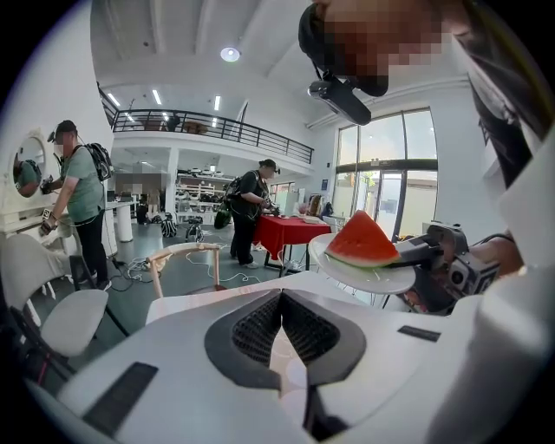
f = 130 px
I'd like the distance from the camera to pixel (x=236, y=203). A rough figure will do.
Approximately 161 centimetres.
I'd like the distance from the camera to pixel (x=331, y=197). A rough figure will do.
Approximately 502 centimetres.
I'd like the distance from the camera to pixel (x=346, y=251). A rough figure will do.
Approximately 14 centimetres.
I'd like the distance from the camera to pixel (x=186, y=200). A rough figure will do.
Approximately 360 centimetres.
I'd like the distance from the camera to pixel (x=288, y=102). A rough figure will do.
Approximately 455 centimetres.
